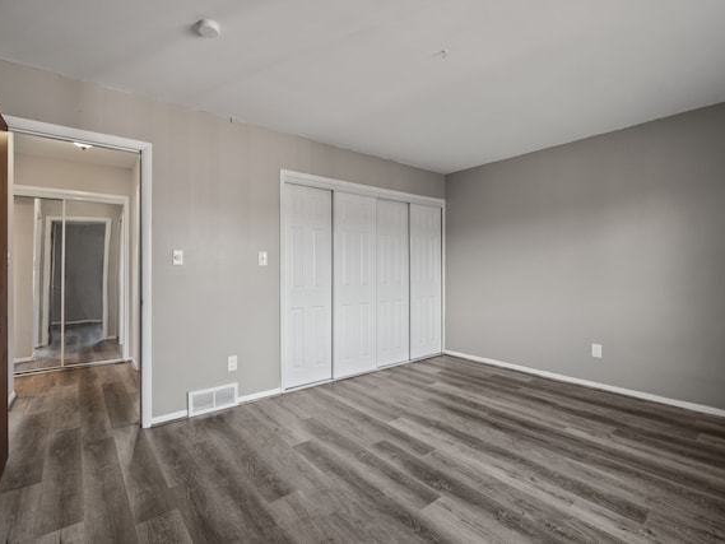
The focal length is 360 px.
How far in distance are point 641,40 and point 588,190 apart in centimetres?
183

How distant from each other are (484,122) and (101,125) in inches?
123

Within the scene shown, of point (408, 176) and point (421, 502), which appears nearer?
point (421, 502)

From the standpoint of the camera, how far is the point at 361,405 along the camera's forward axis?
322 cm

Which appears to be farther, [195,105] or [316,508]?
[195,105]

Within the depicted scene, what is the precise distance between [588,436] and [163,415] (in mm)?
3201

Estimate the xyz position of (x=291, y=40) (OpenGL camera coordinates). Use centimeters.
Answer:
(-42, 136, -213)

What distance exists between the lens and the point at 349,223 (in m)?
4.10

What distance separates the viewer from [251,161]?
10.9ft

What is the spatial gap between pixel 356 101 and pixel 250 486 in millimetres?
2773

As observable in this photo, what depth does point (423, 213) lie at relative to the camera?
16.1ft

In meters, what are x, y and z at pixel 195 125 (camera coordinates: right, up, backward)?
(-1.39, 1.22, -3.02)

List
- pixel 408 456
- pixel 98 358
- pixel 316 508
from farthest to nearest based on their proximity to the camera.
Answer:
pixel 98 358, pixel 408 456, pixel 316 508

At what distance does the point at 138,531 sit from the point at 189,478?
0.43m

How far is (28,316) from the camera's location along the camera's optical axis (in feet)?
13.9

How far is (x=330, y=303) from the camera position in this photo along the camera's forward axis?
3.93 m

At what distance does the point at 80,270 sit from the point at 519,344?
5.49m

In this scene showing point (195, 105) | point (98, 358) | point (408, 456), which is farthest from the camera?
point (98, 358)

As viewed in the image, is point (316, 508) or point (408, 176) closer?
point (316, 508)

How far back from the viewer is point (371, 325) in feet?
14.2

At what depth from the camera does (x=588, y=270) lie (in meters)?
3.76

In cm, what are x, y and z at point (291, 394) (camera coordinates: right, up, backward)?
(-69, -118, -349)

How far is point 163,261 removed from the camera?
285 cm
